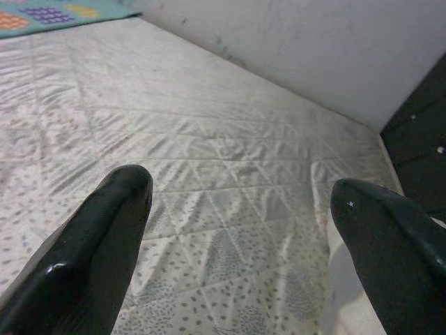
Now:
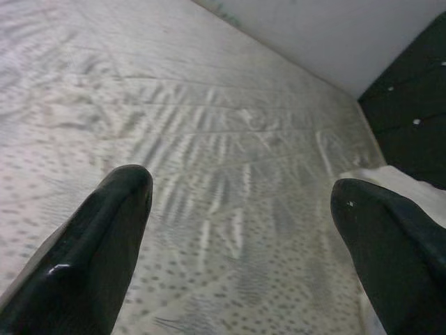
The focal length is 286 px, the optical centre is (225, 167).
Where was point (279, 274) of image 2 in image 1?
[189, 320]
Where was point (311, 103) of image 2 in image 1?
[312, 135]
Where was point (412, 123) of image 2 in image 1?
[437, 151]
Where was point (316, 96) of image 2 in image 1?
[322, 128]
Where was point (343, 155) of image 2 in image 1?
hidden
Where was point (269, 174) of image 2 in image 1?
[223, 203]
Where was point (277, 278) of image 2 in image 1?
[183, 324]
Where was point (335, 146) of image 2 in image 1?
[333, 179]
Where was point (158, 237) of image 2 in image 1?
hidden
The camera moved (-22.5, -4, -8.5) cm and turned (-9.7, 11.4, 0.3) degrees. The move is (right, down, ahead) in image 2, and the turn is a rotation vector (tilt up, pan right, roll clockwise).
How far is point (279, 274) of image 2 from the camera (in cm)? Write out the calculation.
Same point in image 1: (189, 320)
Lens distortion: small
With the camera's turn undone = (189, 320) rotated by (9.7, -11.4, -0.3) degrees = (134, 268)
Shift in x = 134 - 279 = -145 px
Pixels from centre = 134 - 225 = -91 px
Depth = (focal length × move right - pixels from centre × move ahead) / shift = (286 × (-22.5) - (-91) × (-8.5)) / (-145) = (-6435 - 773.5) / (-145) = -7208.5 / (-145) = 49.7 cm
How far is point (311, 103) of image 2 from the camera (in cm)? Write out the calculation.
Same point in image 1: (312, 135)
Lens distortion: small
With the camera's turn undone = (312, 135) rotated by (9.7, -11.4, -0.3) degrees = (254, 86)
Shift in x = 254 - 311 = -57 px
Pixels from centre = 254 - 225 = 29 px
Depth = (focal length × move right - pixels from centre × move ahead) / shift = (286 × (-22.5) - 29 × (-8.5)) / (-57) = (-6435 - (-246.5)) / (-57) = -6188.5 / (-57) = 108.6 cm
